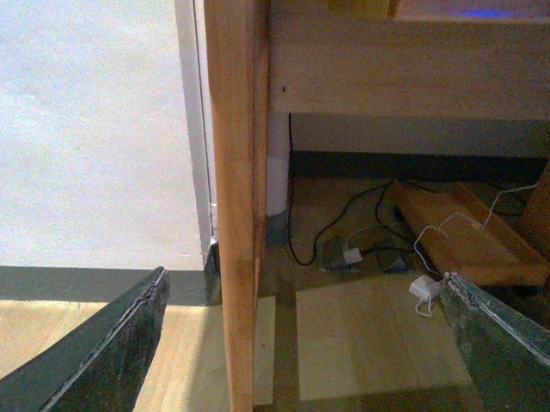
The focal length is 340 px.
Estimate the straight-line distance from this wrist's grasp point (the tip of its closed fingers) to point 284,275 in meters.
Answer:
0.830

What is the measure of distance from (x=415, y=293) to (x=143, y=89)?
75.9 cm

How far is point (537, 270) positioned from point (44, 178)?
1062 mm

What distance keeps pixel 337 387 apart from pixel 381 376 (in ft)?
0.308

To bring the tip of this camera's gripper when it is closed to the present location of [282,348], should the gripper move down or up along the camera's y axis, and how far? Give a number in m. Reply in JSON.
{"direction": "down", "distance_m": 0.266}

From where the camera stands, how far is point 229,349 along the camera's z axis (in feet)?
1.494

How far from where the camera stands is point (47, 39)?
528 millimetres

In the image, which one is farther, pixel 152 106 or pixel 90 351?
pixel 152 106

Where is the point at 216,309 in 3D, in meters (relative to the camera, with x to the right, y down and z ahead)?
(-0.142, 0.239, 0.832)

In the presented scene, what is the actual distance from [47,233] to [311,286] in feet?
2.003

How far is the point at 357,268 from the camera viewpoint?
37.47 inches

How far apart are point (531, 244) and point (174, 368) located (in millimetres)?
904

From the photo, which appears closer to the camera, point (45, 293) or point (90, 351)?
point (90, 351)

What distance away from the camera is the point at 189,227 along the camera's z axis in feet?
2.337

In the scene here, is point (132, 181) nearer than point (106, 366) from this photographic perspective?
No

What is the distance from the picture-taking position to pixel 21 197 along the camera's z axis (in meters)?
0.667

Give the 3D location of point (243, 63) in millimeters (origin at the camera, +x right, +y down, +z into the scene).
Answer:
(-24, -113, 262)

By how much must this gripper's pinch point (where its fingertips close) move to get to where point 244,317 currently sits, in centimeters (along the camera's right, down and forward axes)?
(-4.6, 11.0, 32.2)

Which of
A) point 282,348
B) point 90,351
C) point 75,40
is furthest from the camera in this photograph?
point 282,348

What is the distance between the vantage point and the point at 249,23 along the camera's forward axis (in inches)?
10.10

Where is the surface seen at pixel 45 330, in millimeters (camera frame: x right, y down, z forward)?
(-513, 268, 762)

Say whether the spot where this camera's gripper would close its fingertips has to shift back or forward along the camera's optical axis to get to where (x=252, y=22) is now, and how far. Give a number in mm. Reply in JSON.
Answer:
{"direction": "forward", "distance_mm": 152}

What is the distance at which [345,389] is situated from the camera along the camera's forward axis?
637 millimetres

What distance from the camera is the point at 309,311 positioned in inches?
31.75

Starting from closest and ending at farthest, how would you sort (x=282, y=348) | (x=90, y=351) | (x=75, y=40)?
(x=90, y=351) → (x=75, y=40) → (x=282, y=348)

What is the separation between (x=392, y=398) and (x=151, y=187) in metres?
0.599

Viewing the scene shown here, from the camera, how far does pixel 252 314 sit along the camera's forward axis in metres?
0.433
